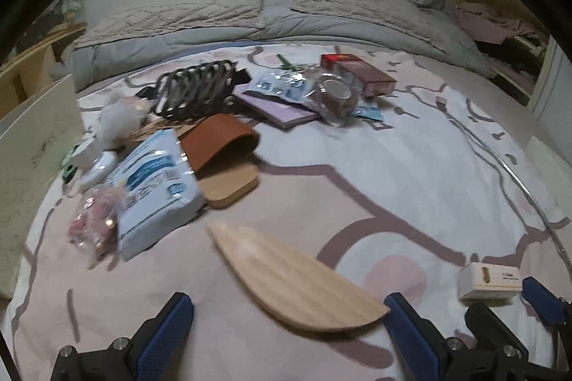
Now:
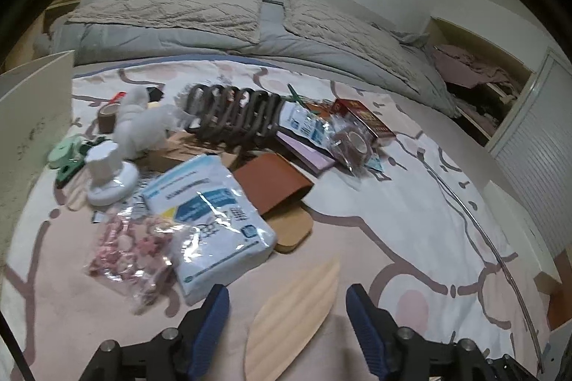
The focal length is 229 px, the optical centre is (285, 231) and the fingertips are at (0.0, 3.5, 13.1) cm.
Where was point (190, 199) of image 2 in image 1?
[137, 169]
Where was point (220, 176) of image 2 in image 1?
[167, 145]
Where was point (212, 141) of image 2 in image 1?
[178, 118]
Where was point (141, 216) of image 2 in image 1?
[102, 190]
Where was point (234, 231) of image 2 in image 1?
[162, 190]
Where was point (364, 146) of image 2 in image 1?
[347, 92]
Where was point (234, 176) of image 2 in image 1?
[181, 143]
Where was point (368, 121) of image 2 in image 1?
[359, 70]
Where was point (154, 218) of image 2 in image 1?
[109, 190]
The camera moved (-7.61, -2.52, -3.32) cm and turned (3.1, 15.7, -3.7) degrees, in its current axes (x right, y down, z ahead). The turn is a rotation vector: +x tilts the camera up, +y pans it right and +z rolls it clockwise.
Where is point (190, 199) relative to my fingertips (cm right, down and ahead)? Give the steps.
In image 1: (137, 169)
Lens distortion: too large to triangulate
Depth ≈ 13.8 cm
Right of the camera ≈ -6.2 cm
Down from the camera ≈ -2.1 cm
Offset = (right, down, depth) - fingertips = (-6.2, -2.1, 13.8) - (0.0, 3.5, 13.1) = (-6.2, -5.6, 0.7) cm
If I closed now, would that point be between the fingertips? no
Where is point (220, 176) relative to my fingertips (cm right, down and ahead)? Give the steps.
In image 1: (167, 145)
Lens distortion: too large to triangulate
Depth ≈ 15.4 cm
Right of the camera ≈ -4.6 cm
Down from the camera ≈ -3.9 cm
Offset = (right, down, depth) - fingertips = (-4.6, -3.9, 15.4) - (0.0, 3.5, 13.1) = (-4.6, -7.4, 2.3) cm
If I closed now, would that point be between the fingertips? no
